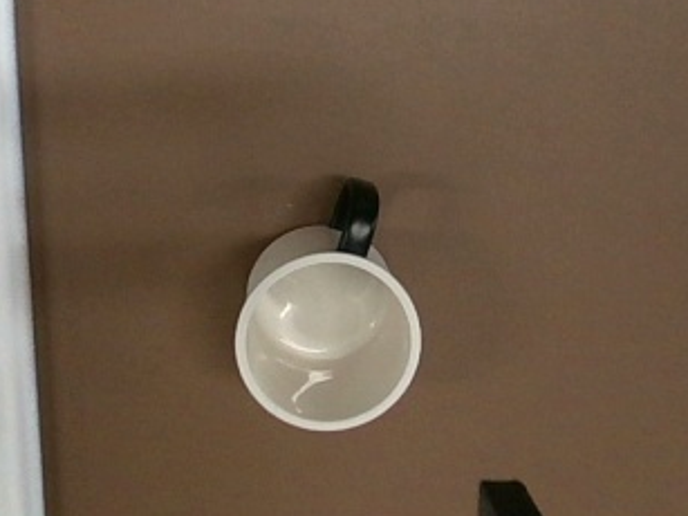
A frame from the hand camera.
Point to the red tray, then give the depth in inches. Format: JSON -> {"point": null, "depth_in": null}
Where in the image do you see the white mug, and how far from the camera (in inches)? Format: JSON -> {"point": [328, 339], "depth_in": 21}
